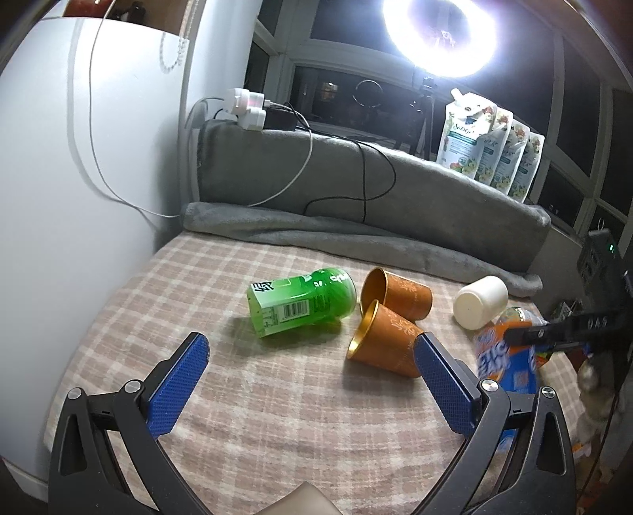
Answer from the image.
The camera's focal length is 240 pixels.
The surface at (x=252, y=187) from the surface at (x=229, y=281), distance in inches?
7.9 inches
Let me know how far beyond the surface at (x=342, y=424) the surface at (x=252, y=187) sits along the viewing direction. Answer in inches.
9.7 inches
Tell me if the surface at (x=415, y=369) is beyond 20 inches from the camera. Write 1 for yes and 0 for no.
0
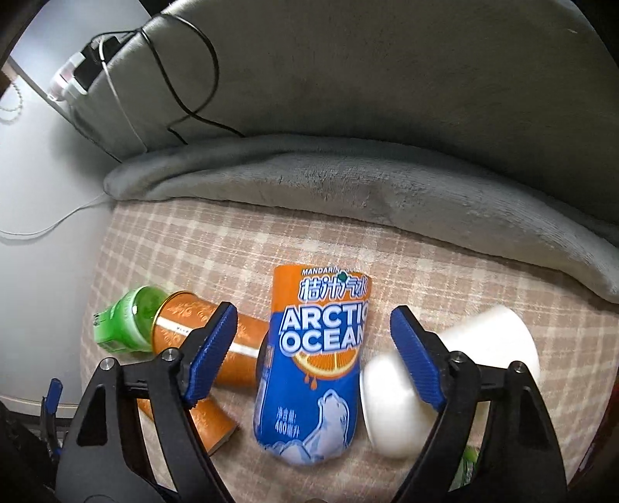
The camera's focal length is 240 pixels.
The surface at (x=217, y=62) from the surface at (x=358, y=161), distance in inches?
4.8 inches
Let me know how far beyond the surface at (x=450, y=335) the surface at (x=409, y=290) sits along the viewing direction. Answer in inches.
2.4 inches
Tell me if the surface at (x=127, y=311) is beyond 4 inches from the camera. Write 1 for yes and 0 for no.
1
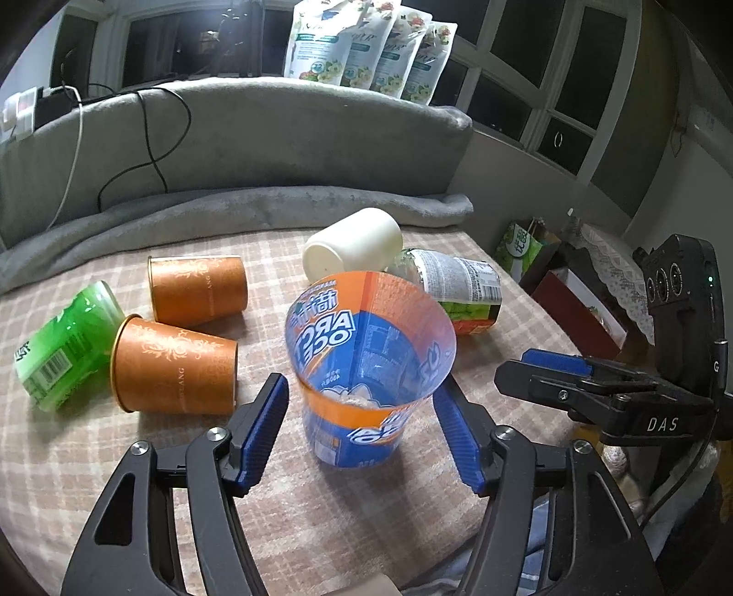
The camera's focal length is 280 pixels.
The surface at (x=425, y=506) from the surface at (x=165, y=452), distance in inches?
7.0 inches
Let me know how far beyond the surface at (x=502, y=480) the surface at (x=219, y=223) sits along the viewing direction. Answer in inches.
10.2 inches
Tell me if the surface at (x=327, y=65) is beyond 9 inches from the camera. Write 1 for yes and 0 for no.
1
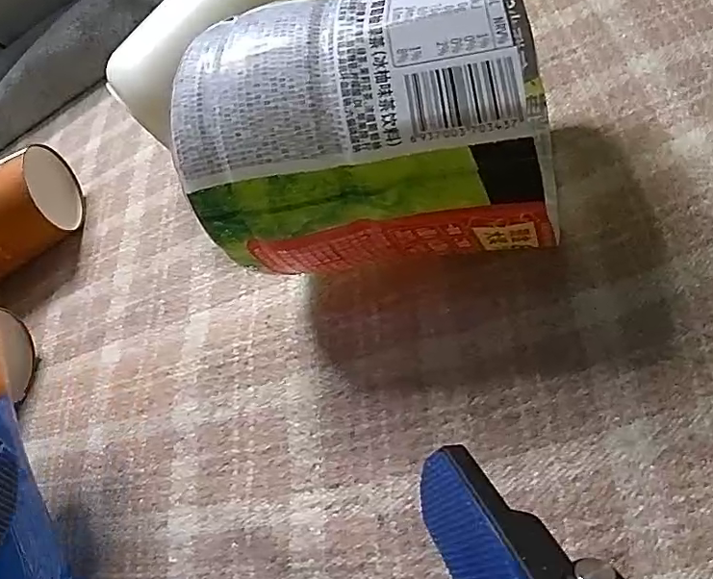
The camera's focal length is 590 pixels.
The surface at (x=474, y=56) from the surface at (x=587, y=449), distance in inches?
3.9 inches
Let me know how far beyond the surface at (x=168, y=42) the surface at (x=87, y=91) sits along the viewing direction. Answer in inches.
6.6 inches
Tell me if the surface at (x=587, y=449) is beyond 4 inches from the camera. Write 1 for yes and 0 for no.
1
